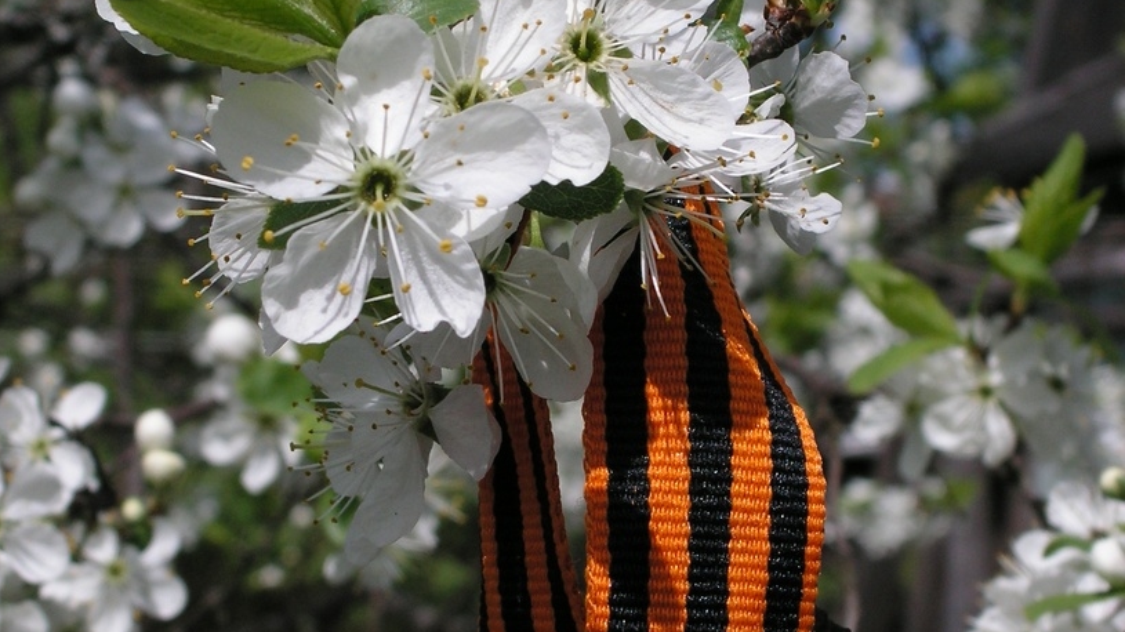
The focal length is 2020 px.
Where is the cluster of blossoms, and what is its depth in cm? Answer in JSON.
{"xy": [497, 191], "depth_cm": 21.2}
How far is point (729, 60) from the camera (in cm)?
23.0
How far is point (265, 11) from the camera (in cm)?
21.5
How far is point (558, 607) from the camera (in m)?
0.236
